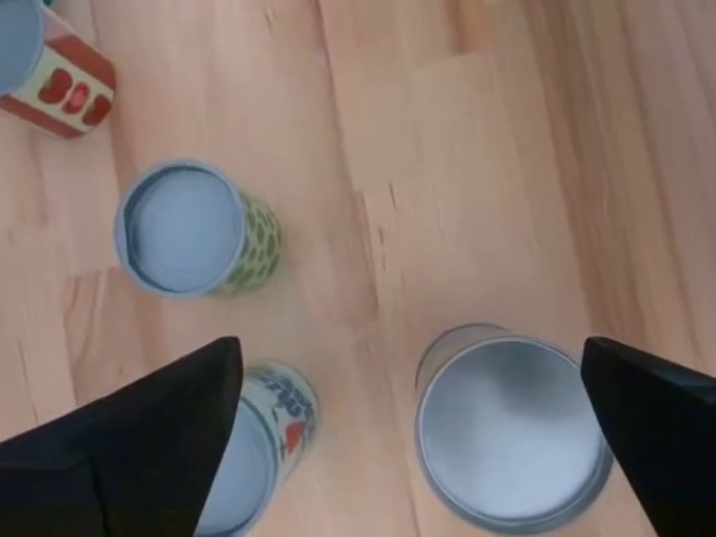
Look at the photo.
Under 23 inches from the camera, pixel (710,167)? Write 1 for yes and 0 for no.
1
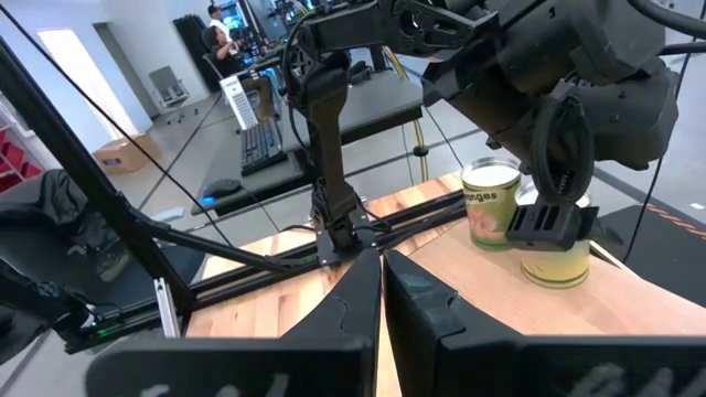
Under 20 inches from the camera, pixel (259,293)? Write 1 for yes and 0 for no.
0
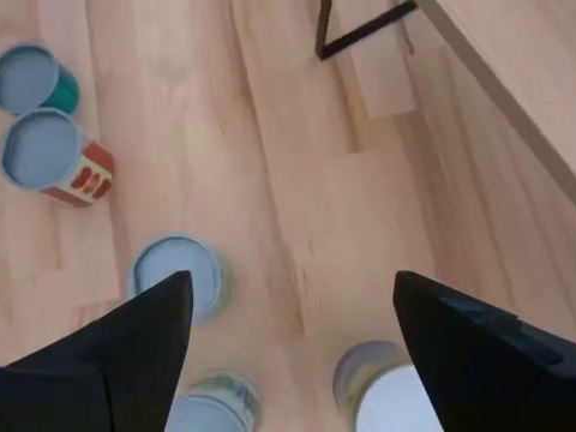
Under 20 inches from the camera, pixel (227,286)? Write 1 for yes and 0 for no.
1
